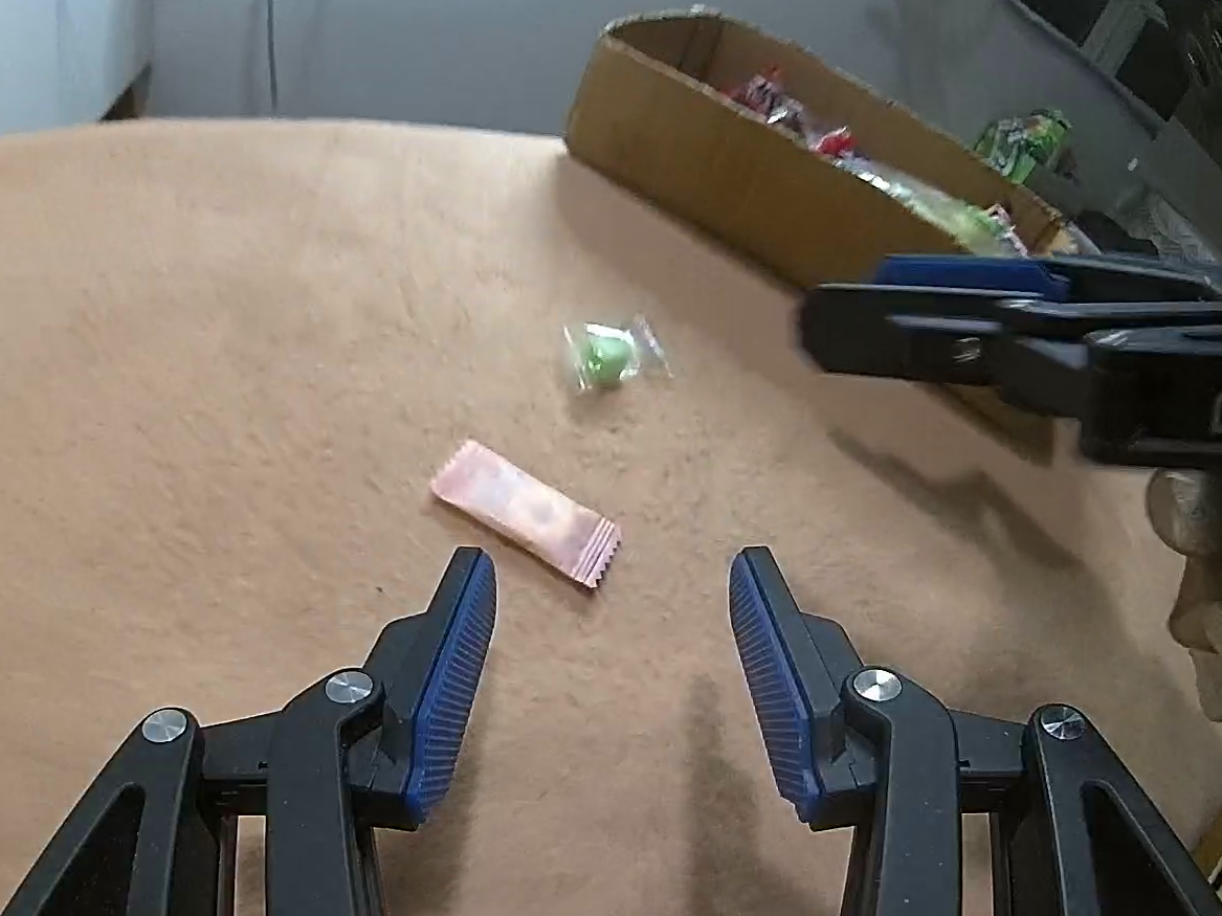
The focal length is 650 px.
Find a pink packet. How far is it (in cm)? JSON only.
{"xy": [482, 484], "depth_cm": 16.3}
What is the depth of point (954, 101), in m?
0.76
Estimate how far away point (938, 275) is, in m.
0.16
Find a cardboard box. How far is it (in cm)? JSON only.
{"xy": [651, 119], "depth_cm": 25.3}
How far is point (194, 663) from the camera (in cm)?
11.1
